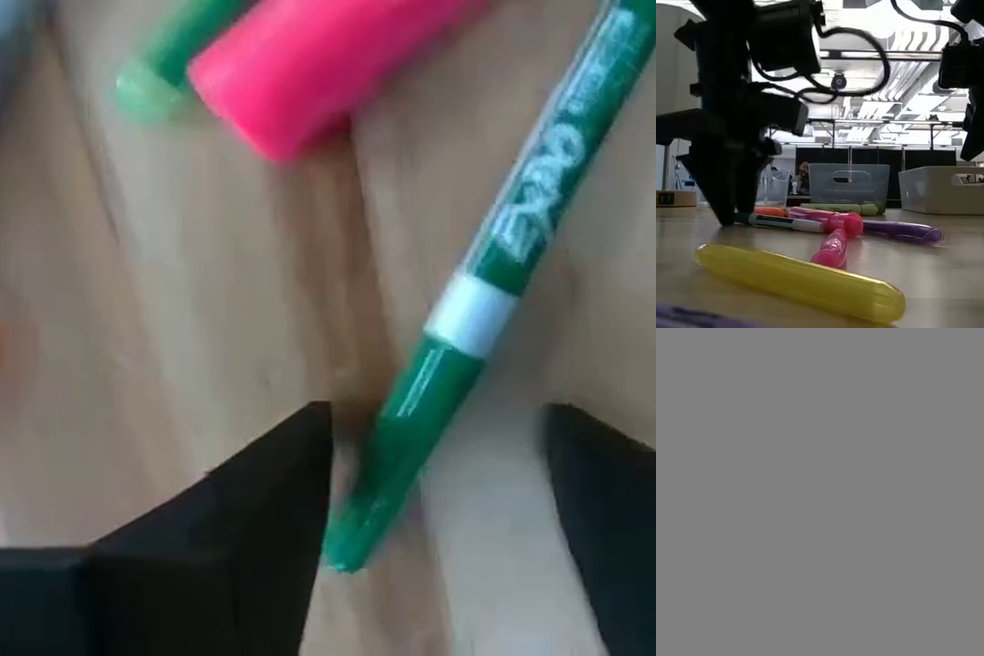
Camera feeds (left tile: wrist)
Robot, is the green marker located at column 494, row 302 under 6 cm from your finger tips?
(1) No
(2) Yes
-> 2
